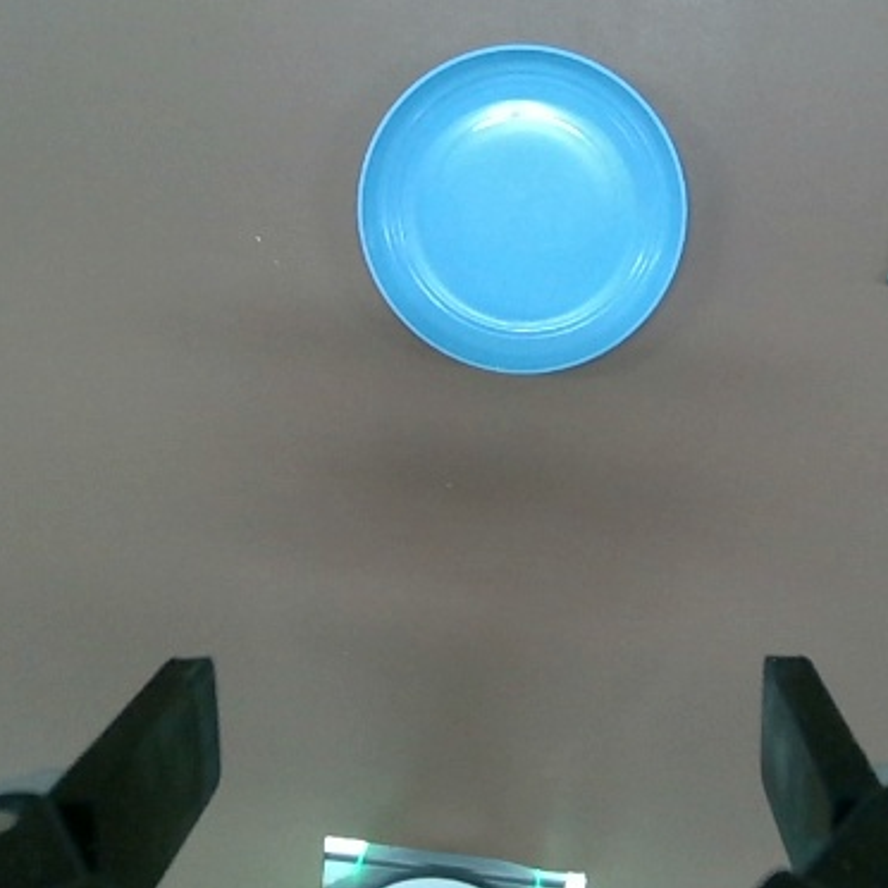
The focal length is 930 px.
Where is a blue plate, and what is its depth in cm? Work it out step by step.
Position in the image: (521, 187)
Edges: (405, 93), (638, 326)
Size in the image = √((638 - 405)² + (326 - 93)²) = 330 px
Actual size ≈ 19.7 cm
Depth = focal length · actual size / size in the image = 930 · 19.7 / 330 = 55.5 cm
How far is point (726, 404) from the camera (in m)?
0.603
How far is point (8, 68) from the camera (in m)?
0.563
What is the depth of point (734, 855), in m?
0.675
